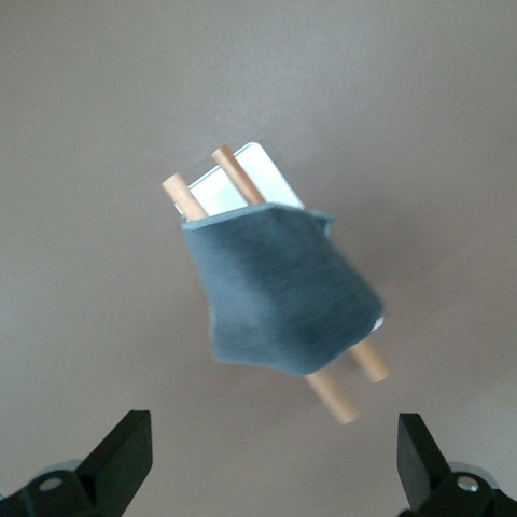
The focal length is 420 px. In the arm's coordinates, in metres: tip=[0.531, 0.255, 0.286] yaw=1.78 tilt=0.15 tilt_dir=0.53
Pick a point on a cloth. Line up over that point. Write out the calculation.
Cloth: pixel (278, 296)
Going straight down, the gripper lands at: (279, 300)
Offset right in the image ≈ -0.001 m
Offset up in the image ≈ 0.002 m
Image right, in the arm's axes = (cos(yaw), sin(yaw)) = (cos(1.78), sin(1.78)) = (-0.208, 0.978)
Image up, in the arm's axes = (-sin(yaw), cos(yaw)) = (-0.978, -0.208)
Move = offset right × image right + offset up × image up = -0.001 × (-0.208, 0.978) + 0.002 × (-0.978, -0.208) = (-0.002, -0.001) m
Target = tip + move = (0.531, 0.255) + (-0.002, -0.001) = (0.529, 0.254) m
Distance to move = √((-0.002)² + (-0.001)²) = 0.002 m
Already lined up (within 0.02 m)? 0.002 < 0.02, so yes
